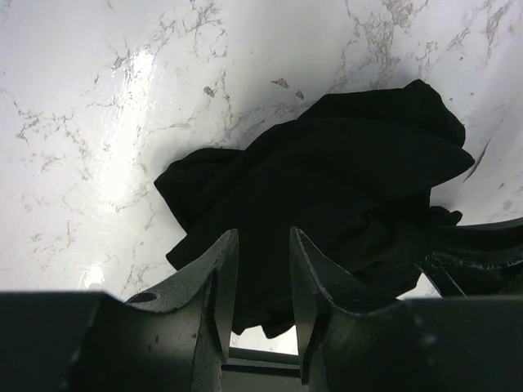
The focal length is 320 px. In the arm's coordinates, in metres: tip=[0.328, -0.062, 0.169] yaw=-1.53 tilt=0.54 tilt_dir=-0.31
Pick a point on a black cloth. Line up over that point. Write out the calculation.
Black cloth: at (347, 171)
Where the gripper would land: (231, 157)
Error right in the image ≈ 0.088 m
Error up in the image ≈ -0.006 m
Image right, in the arm's axes = (cos(yaw), sin(yaw)) = (cos(-1.53), sin(-1.53)) = (0.041, -0.999)
Image up, in the arm's axes = (-sin(yaw), cos(yaw)) = (0.999, 0.041)
Move = error right · image right + error up · image up = 0.088 · (0.041, -0.999) + (-0.006) · (0.999, 0.041) = (-0.002, -0.088) m
New position = tip + move = (0.328, -0.062) + (-0.002, -0.088) = (0.326, -0.150) m
Length of the move = √((-0.002)² + (-0.088)²) = 0.088 m
Already lined up (within 0.02 m)? 0.088 ≥ 0.02, so no
